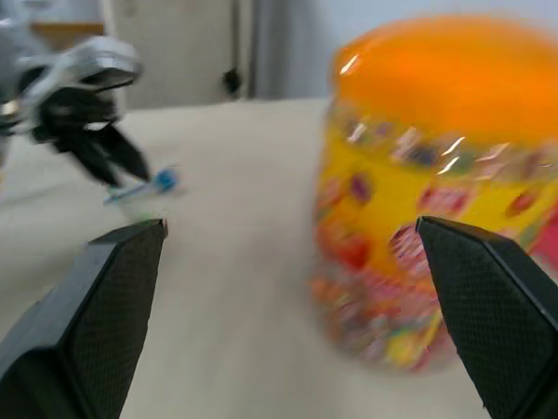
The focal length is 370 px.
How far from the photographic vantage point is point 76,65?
27.6 cm

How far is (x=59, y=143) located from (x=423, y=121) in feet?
0.95

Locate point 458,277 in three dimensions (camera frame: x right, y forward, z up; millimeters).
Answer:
(40, 82, -15)

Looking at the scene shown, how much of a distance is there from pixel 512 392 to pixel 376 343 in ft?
0.64

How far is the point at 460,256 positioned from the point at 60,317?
7.9cm

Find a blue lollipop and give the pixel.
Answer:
(142, 187)

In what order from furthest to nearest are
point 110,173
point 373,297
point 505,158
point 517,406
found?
point 110,173 → point 373,297 → point 505,158 → point 517,406

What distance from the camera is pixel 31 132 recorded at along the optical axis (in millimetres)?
299

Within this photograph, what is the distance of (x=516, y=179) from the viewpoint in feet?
0.56

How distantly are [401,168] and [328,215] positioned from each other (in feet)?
0.20

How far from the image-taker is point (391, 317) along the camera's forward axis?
0.756 ft

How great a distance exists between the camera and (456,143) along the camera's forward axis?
0.17 meters

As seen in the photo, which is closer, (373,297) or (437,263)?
(437,263)

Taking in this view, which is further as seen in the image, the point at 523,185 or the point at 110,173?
the point at 110,173

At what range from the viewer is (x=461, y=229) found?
8.5cm

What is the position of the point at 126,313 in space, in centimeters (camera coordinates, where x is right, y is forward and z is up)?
(-3.1, 7.4, -2.1)

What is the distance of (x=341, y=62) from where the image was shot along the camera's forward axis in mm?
212

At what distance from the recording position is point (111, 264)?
2.71 inches
